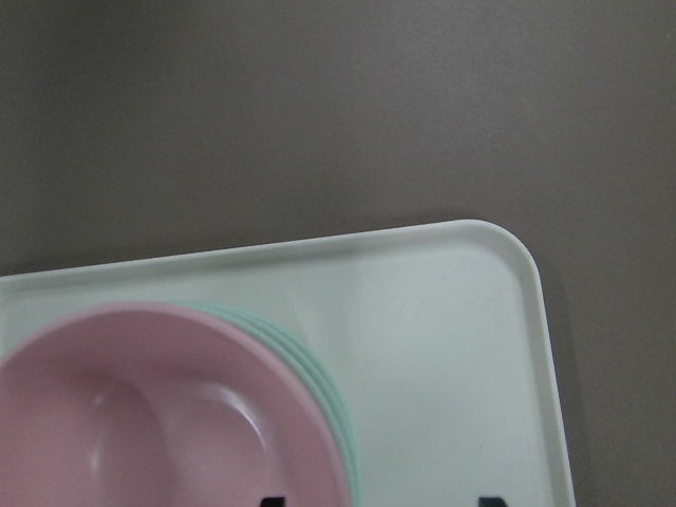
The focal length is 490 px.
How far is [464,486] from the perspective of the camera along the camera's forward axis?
236mm

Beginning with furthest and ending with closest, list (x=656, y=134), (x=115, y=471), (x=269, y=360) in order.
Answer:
(x=656, y=134) → (x=115, y=471) → (x=269, y=360)

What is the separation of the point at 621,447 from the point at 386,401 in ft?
0.382

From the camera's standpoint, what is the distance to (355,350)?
0.805 ft

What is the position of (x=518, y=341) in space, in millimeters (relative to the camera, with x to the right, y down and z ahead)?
(89, 45, 243)

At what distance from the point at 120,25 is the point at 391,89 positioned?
0.500ft

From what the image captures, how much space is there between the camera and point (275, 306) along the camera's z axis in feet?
0.818

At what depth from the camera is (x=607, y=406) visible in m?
0.240

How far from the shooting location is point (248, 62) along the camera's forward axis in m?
0.263

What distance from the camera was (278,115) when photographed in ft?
0.854

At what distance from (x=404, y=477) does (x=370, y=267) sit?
10.4 centimetres

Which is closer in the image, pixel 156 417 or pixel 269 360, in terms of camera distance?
pixel 269 360

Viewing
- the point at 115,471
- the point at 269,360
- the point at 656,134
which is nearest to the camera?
the point at 269,360

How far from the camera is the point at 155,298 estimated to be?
25.2 centimetres

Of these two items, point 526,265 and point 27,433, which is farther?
point 526,265

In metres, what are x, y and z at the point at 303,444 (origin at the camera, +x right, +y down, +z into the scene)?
(-0.015, 0.083, 0.211)

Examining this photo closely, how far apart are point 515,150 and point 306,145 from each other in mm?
109

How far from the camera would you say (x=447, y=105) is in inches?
10.19

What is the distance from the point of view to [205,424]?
0.752 ft

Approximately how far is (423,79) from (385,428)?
0.595 ft

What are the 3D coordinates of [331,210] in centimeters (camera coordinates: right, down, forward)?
(-0.4, -2.1, 25.5)

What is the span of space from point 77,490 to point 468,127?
260mm

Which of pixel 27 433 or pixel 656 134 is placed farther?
pixel 656 134
